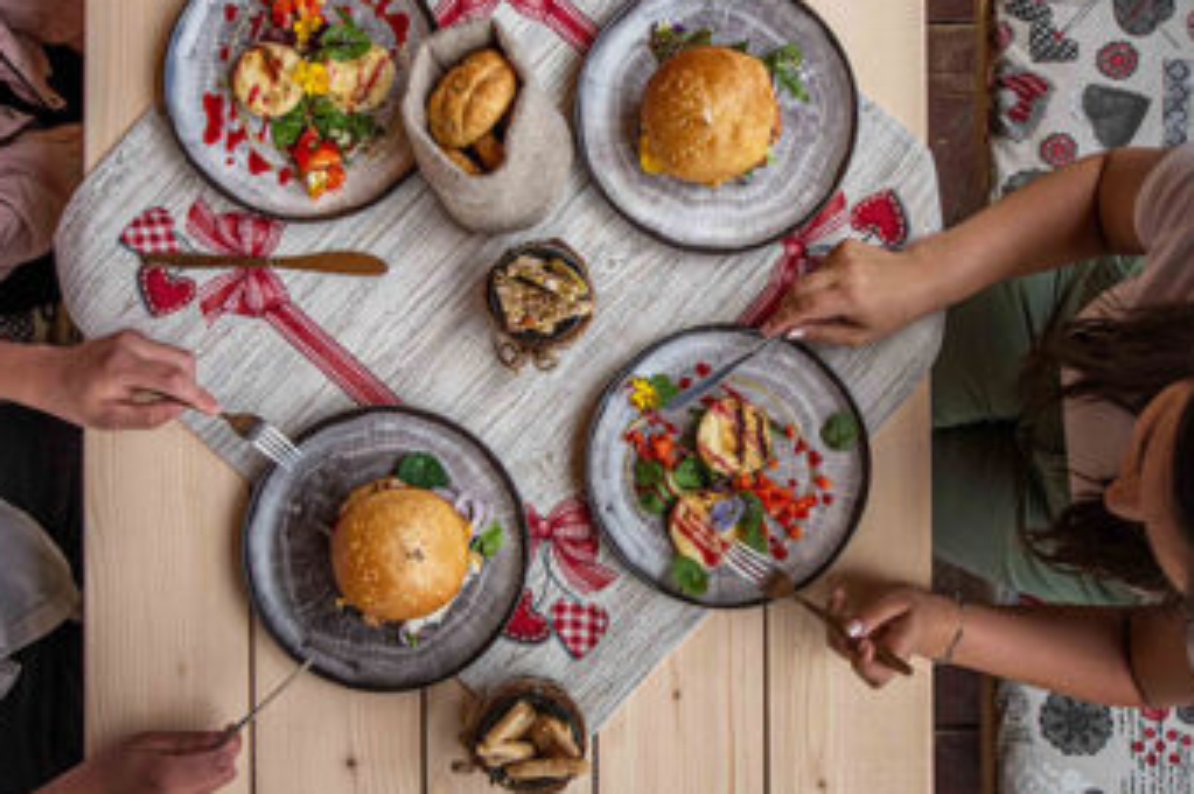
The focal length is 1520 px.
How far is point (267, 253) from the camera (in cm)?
146.4
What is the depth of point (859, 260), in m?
1.387
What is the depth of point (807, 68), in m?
1.440
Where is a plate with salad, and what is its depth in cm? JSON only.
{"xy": [793, 96], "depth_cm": 143.5}
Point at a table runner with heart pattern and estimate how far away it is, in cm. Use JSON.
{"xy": [446, 281], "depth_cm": 144.4}
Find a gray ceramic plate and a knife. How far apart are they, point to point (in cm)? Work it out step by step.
Gray ceramic plate: at (313, 578), depth ~ 144.5 cm
Knife: at (278, 264), depth ~ 145.0 cm
Gap across the image ~ 30.2 cm
Depth gap = 145.0 - 144.5 = 0.5 cm
Distance = sqrt(gap across the image**2 + depth gap**2) = sqrt(30.2**2 + 0.5**2) = 30.2 cm
